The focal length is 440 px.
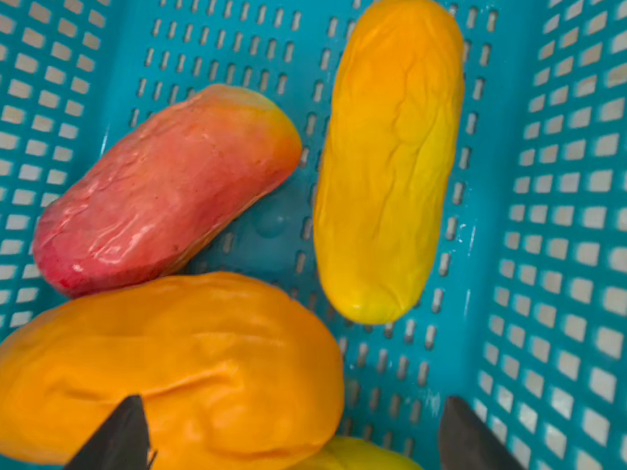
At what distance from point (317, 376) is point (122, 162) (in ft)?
0.336

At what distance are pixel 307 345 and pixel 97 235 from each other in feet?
0.288

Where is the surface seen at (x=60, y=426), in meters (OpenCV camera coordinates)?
(-0.083, 0.057, 0.148)

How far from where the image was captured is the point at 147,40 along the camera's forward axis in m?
0.208

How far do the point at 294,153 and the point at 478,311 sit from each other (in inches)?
3.96

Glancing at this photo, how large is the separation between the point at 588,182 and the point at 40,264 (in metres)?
0.204

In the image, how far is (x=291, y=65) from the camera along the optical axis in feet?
0.654

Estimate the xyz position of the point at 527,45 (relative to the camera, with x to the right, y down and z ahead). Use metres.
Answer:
(0.093, -0.078, 0.185)

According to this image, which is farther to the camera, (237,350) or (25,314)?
(25,314)

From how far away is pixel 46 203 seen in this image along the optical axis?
19.9 cm

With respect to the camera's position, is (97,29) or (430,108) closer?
(430,108)

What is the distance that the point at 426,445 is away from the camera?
0.198 meters

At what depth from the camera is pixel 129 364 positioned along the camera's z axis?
0.477 feet

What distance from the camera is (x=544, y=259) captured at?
0.536ft

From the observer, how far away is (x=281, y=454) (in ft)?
0.491

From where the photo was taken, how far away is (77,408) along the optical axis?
0.146 metres

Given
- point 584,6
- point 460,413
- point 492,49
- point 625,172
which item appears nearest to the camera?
point 460,413

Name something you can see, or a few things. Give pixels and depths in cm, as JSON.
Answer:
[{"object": "orange mango", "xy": [163, 379], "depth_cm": 14.3}]
